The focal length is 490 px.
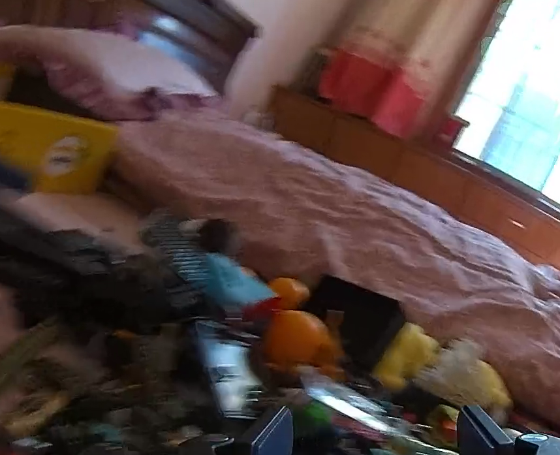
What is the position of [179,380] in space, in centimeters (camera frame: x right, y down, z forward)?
(-6.0, 8.6, 26.8)

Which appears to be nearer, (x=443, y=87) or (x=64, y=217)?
(x=64, y=217)

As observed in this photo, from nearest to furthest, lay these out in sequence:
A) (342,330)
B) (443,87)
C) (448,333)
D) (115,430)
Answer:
(115,430), (342,330), (448,333), (443,87)

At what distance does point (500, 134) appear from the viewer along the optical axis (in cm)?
270.2

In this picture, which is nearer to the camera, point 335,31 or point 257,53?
point 257,53

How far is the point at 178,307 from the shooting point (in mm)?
303

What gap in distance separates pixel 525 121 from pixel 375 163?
1.04 meters

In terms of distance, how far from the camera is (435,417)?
33.9 centimetres

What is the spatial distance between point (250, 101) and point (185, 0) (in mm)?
922

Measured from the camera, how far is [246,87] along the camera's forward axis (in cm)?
248.7

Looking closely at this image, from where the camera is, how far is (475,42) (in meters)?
2.68

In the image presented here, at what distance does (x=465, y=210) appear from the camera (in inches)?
90.61

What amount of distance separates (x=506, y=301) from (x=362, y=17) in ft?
8.46

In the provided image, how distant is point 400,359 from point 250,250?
0.23 m

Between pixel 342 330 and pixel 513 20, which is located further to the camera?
pixel 513 20

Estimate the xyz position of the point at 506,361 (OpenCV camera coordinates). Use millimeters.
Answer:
(233, 136, 450)

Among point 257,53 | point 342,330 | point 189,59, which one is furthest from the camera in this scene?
point 257,53

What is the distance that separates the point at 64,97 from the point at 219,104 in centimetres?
55.7

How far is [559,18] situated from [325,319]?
307.6 cm

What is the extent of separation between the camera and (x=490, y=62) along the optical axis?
270.6 cm

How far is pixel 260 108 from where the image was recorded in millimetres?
2694

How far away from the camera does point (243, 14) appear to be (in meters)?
2.06

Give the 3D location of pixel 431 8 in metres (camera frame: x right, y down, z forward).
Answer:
(0.825, -1.328, 2.583)
